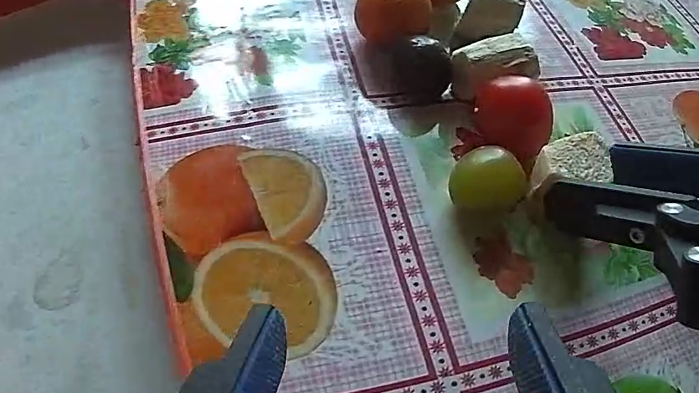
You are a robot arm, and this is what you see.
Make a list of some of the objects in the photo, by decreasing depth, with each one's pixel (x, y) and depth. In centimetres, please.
1. dark purple round fruit: [422, 63], 21.4 cm
2. red tomato: [514, 113], 19.5 cm
3. orange fruit: [288, 190], 18.9 cm
4. orange fruit: [204, 200], 18.2 cm
5. green tomato: [490, 179], 17.8 cm
6. orange fruit: [246, 271], 16.7 cm

